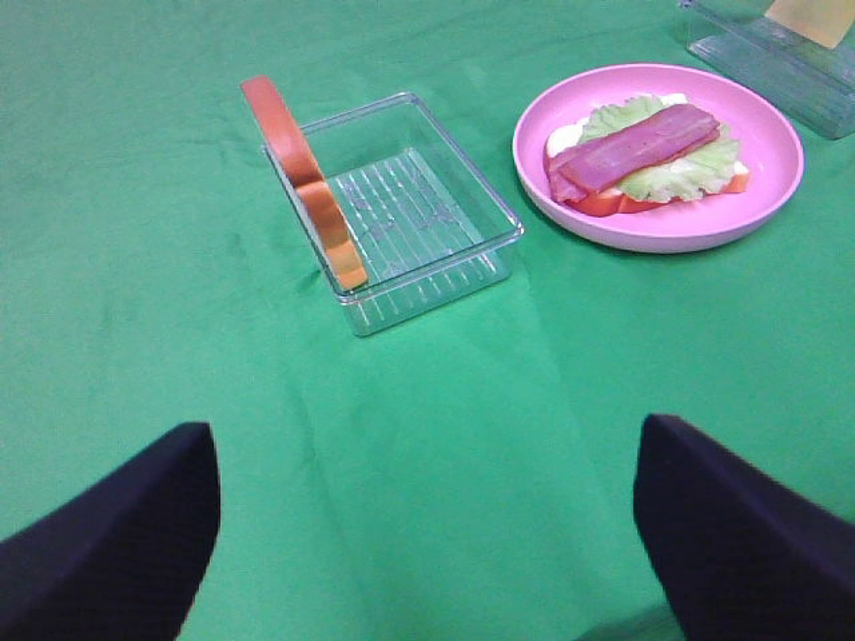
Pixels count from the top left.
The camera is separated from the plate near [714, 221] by 48.5 cm.
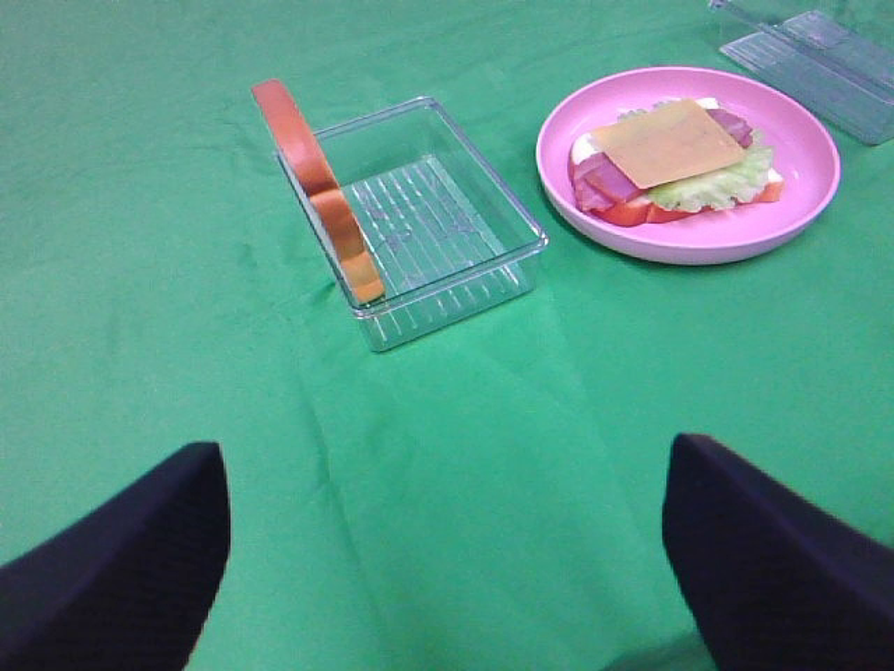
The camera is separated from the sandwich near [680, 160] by 49.0 cm.
